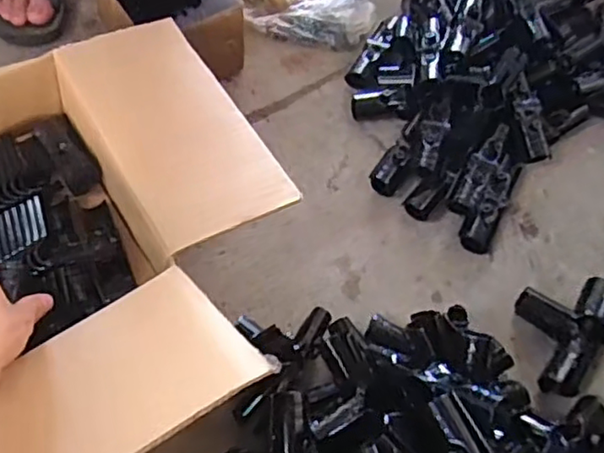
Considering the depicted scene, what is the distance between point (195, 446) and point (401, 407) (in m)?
0.18

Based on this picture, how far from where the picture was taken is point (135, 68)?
0.61 meters

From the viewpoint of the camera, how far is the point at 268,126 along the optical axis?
79.6cm

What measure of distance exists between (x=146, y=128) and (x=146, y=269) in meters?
0.14

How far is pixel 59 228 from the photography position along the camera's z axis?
60.4cm

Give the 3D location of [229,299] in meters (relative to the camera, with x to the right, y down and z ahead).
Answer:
(-0.077, 0.076, 0.660)

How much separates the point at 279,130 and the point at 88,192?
262mm

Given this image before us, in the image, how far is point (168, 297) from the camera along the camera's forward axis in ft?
1.60

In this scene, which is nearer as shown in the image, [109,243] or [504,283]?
[109,243]

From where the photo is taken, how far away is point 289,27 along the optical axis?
0.88 m

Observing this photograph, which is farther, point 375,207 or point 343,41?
point 343,41

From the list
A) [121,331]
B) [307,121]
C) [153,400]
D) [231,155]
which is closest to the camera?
[153,400]

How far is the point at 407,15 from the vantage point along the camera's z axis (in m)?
0.87

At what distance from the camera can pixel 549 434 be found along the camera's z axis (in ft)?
1.89

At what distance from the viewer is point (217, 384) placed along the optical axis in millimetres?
424

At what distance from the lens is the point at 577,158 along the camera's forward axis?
2.683ft

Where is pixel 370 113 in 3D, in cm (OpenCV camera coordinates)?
(8.6, -14.6, 82.6)

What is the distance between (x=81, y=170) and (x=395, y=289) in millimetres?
350

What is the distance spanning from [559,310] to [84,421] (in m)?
0.47

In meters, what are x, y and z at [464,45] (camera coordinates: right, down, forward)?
(0.195, -0.221, 0.794)

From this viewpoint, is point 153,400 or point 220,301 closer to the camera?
point 153,400

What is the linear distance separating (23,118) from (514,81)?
0.57 metres

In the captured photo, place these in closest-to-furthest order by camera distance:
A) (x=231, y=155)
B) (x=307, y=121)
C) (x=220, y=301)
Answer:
(x=231, y=155) < (x=220, y=301) < (x=307, y=121)
